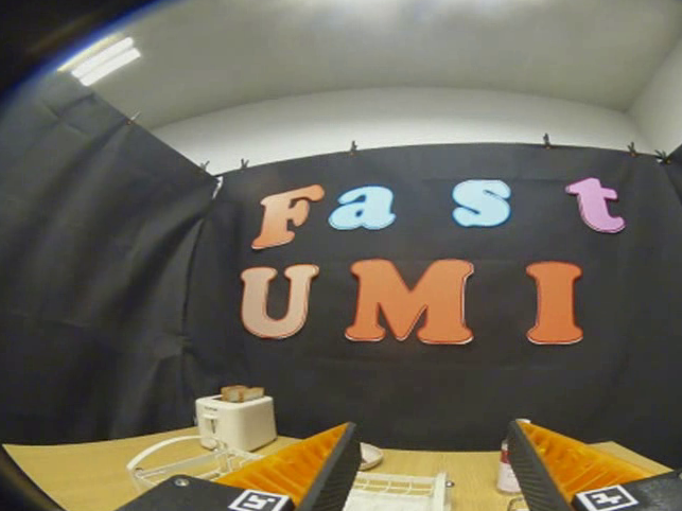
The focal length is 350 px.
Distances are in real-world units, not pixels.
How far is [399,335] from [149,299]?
34.77 inches

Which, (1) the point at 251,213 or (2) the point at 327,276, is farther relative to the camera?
(1) the point at 251,213

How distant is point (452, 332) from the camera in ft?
2.71

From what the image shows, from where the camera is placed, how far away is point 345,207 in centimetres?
110.1

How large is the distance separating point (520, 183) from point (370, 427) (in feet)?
3.02

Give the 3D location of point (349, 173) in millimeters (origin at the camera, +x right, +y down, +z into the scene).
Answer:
(18, -323, 1162)

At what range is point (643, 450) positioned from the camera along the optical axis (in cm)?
49.7

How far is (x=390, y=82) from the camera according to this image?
64.76 inches

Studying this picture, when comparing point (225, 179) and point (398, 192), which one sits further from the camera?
point (225, 179)

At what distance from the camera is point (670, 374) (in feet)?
1.81

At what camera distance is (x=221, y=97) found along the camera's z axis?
180.4 centimetres

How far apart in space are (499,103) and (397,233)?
1055 millimetres

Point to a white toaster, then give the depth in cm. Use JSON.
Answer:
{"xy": [237, 420], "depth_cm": 64.0}

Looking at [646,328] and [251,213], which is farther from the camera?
[251,213]

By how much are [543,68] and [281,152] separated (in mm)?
1396

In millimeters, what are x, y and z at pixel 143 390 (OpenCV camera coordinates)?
(-720, 477, 975)

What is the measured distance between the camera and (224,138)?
169.2 cm

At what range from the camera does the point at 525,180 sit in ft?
3.08
